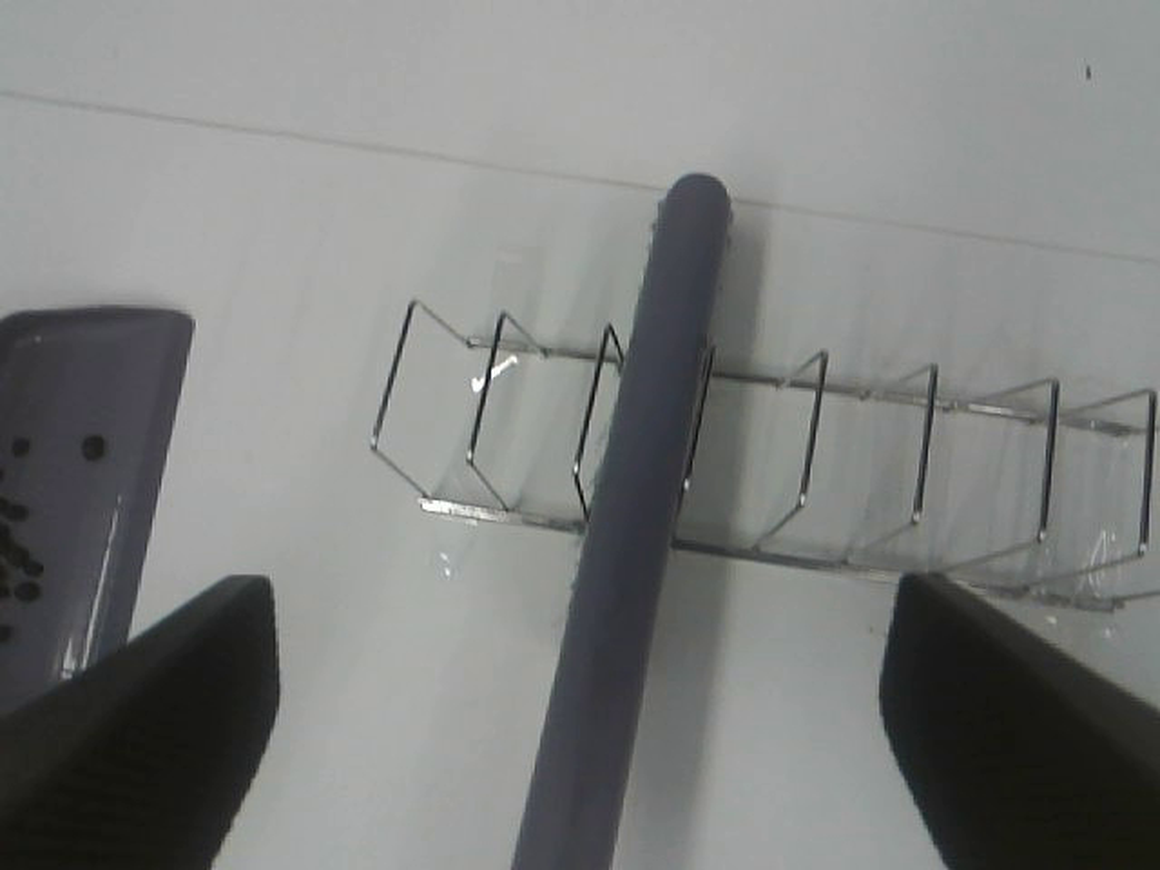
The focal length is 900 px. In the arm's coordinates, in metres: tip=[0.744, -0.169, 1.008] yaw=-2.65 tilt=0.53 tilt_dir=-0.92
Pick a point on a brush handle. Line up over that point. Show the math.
Brush handle: pixel (637, 546)
Spot straight below the gripper: (617, 584)
Gap right in the image ≈ 0.007 m
Gap up in the image ≈ 0.013 m
Image right, in the arm's axes = (cos(yaw), sin(yaw)) = (cos(-2.65), sin(-2.65)) = (-0.882, -0.472)
Image up, in the arm's axes = (-sin(yaw), cos(yaw)) = (0.472, -0.882)
Move = gap right × image right + gap up × image up = 0.007 × (-0.882, -0.472) + 0.013 × (0.472, -0.882) = (0.000, -0.015) m
New position = tip + move = (0.744, -0.169) + (0.000, -0.015) = (0.744, -0.184) m
Length of the move = √(0.000² + (-0.015)²) = 0.015 m
Lined up to begin with (within 0.02 m)? 0.015 < 0.02, so yes
